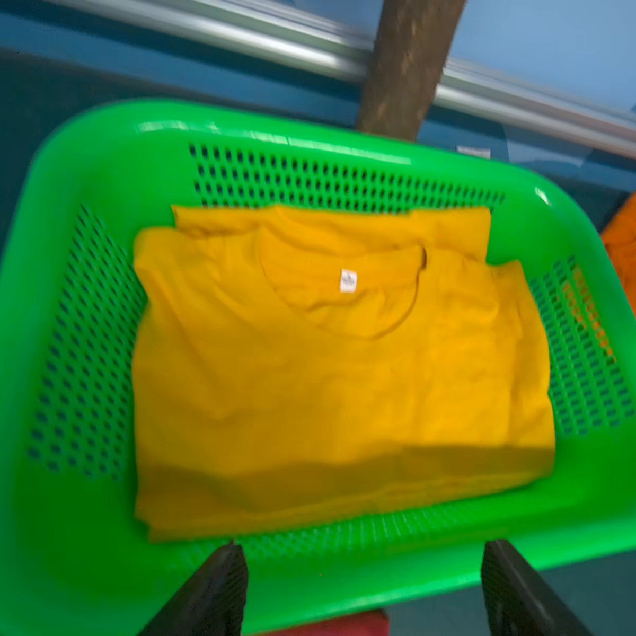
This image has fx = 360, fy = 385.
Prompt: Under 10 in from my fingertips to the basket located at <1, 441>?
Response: yes

